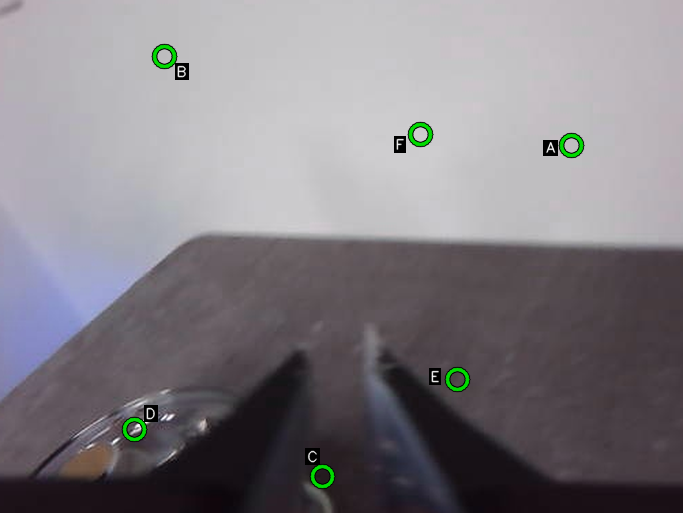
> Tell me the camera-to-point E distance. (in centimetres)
64.6
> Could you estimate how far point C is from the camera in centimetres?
60.0
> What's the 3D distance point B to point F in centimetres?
43.0
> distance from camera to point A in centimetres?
68.9
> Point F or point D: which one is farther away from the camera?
point F
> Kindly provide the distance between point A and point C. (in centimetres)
44.6
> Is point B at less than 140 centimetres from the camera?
Yes.
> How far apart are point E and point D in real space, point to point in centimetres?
32.0
